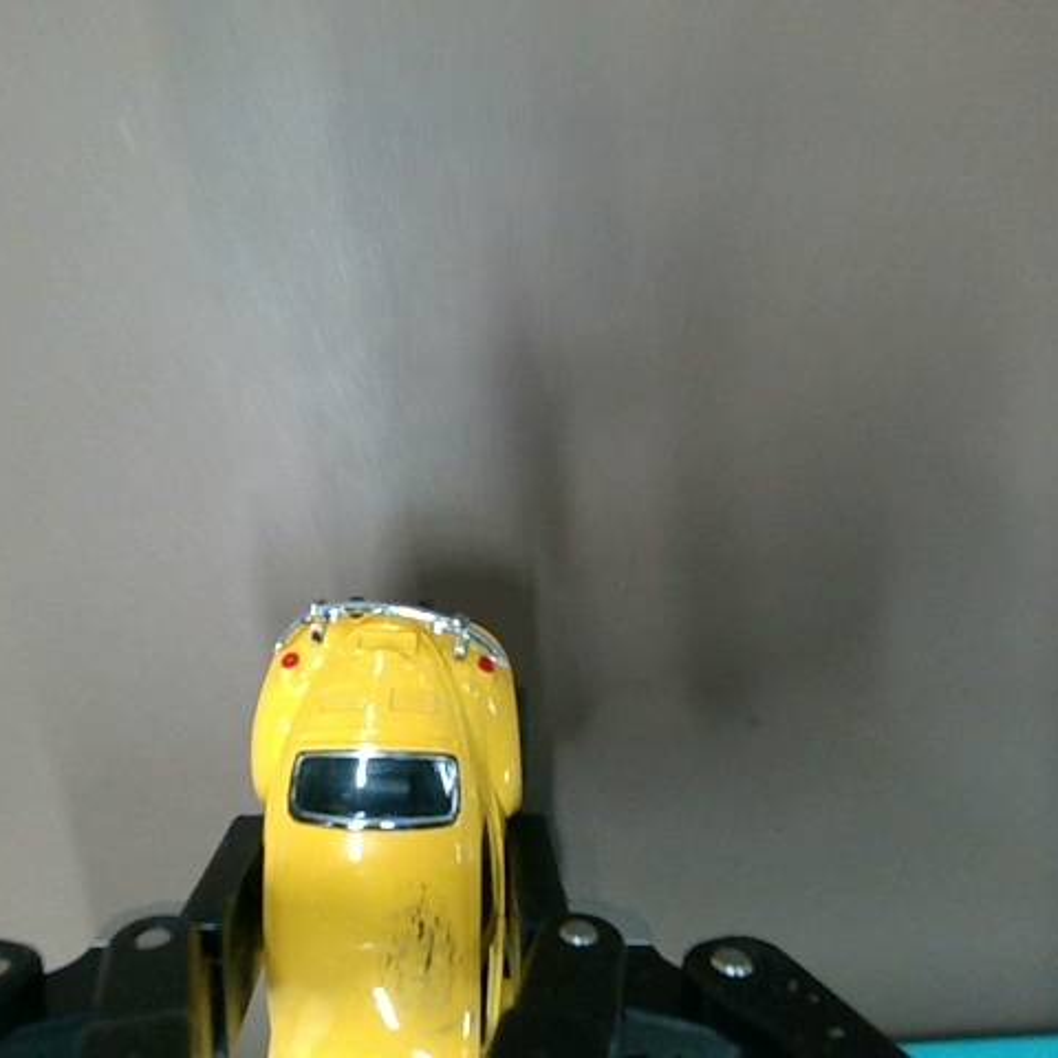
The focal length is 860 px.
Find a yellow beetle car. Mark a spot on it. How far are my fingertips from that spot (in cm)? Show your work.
Where the fingertips would meet: at (387, 861), depth ≈ 16.4 cm
Yellow beetle car: at (386, 759), depth ≈ 12.8 cm
Forward = object depth - fingertip depth = 12.8 - 16.4 = -3.6 cm
Right of the fingertips ≈ 0.2 cm
Down from the fingertips ≈ -2.9 cm
Distance = sqrt(forward^2 + right^2 + down^2) = sqrt((-3.6)^2 + 0.2^2 + (-2.9)^2) = 4.6 cm
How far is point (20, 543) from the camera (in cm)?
19.9
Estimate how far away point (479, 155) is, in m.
0.17
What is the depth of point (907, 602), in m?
0.19
